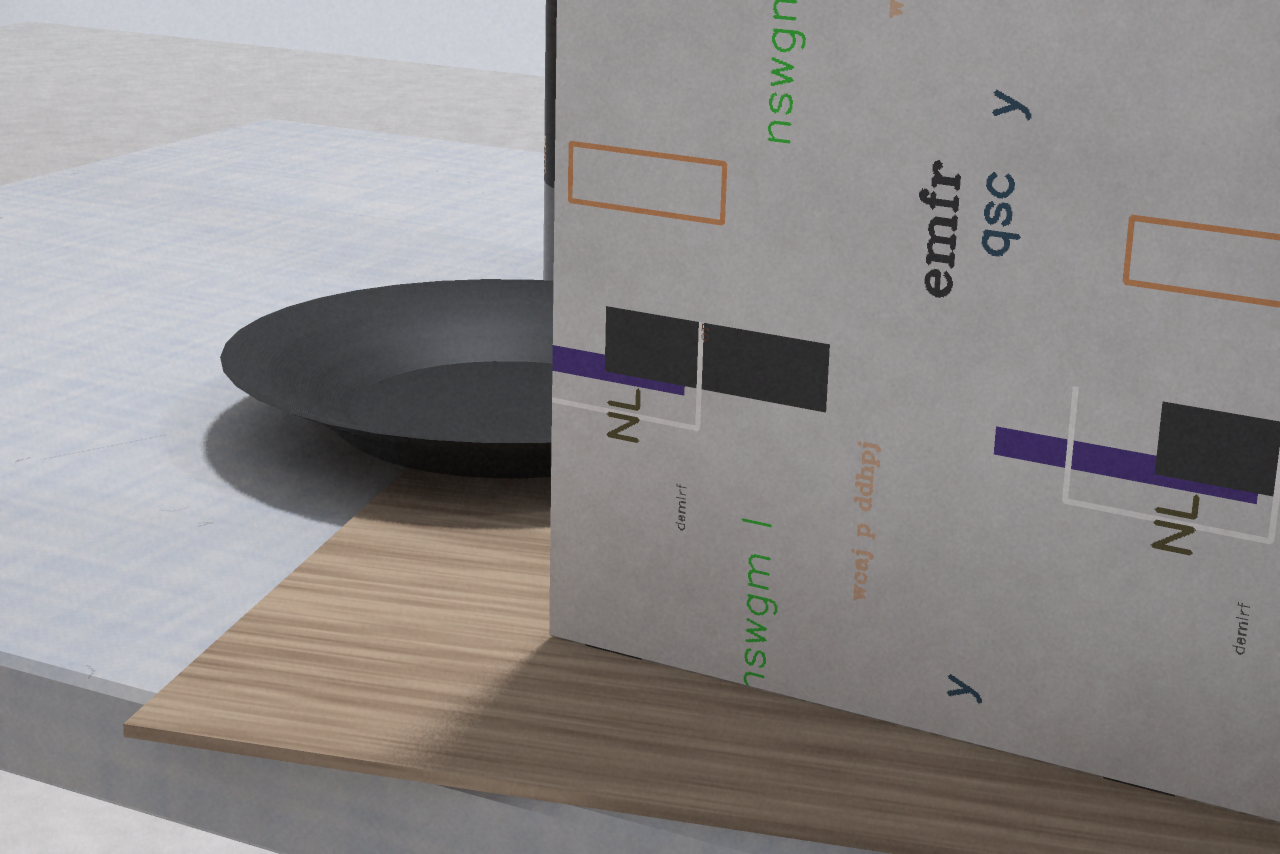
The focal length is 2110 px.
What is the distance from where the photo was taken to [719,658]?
41.0 cm

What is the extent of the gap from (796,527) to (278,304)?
1.056ft

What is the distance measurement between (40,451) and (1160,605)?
11.80 inches

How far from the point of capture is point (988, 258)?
361 mm

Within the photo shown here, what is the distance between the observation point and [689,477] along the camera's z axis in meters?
0.403

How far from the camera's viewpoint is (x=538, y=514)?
49.6cm

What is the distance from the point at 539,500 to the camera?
0.505m

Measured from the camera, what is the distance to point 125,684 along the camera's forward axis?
41.0cm

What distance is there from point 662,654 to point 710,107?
0.359 feet

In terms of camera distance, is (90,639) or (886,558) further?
(90,639)

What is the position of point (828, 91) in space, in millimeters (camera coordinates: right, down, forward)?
(33, -58, 367)

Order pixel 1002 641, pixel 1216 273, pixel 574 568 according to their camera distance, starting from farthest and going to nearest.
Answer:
pixel 574 568 > pixel 1002 641 > pixel 1216 273

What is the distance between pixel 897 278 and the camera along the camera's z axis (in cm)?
37.0

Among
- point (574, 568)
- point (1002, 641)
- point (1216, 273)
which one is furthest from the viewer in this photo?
point (574, 568)

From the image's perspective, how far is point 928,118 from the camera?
14.15 inches

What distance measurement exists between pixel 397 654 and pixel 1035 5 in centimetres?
17.8

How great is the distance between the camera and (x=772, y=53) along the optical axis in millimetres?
370

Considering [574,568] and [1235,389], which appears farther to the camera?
[574,568]

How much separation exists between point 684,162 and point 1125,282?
3.30 inches

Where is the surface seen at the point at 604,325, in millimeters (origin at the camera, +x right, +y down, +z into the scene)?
(-7, -19, 403)

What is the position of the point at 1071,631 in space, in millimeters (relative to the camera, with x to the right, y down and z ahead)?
(76, 36, 372)

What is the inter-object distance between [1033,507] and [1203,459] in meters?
0.032
